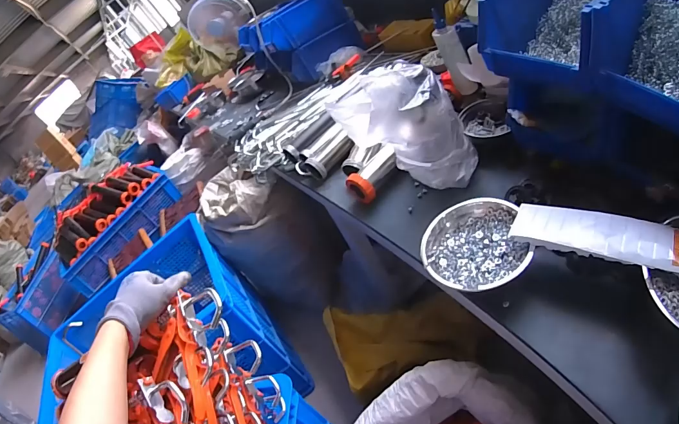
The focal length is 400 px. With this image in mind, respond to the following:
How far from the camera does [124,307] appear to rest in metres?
0.400

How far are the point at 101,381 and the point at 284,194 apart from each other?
962 mm

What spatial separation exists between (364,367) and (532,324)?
2.014 feet

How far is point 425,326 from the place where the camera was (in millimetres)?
1033

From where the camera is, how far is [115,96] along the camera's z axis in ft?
11.680

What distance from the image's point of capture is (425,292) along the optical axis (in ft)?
3.741

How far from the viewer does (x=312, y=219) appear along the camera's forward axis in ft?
4.329

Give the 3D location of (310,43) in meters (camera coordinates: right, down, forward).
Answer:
(-0.080, -0.631, 1.378)

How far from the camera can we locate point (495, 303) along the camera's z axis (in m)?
0.512

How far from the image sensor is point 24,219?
2834 mm

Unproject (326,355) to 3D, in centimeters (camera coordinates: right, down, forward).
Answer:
(-3.2, 46.5, 123.0)

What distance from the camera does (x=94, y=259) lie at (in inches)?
65.00

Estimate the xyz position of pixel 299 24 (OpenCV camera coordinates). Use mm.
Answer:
(-111, -688, 1326)

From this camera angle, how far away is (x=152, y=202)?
1814 mm

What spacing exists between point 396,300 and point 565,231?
0.721 metres

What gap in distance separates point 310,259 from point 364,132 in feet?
2.395
